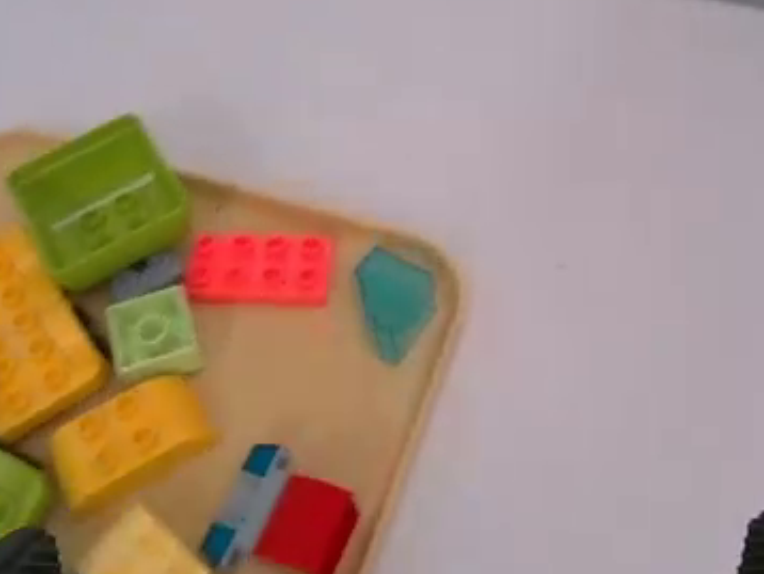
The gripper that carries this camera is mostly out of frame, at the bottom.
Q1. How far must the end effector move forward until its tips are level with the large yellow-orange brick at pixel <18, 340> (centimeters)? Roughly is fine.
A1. 23 centimeters

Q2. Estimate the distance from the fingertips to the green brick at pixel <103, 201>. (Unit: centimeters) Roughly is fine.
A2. 33 centimeters

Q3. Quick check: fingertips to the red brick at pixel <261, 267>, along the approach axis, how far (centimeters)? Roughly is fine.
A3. 26 centimeters

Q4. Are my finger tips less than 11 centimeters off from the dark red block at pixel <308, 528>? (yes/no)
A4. no

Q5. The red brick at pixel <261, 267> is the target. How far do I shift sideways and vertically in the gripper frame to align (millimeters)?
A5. left 61 millimeters and down 93 millimeters

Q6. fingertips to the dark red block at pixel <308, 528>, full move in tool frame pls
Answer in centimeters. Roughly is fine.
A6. left 3 centimeters, down 14 centimeters and forward 16 centimeters

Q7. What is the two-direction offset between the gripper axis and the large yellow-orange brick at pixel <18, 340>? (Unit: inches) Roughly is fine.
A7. left 6 inches and down 4 inches

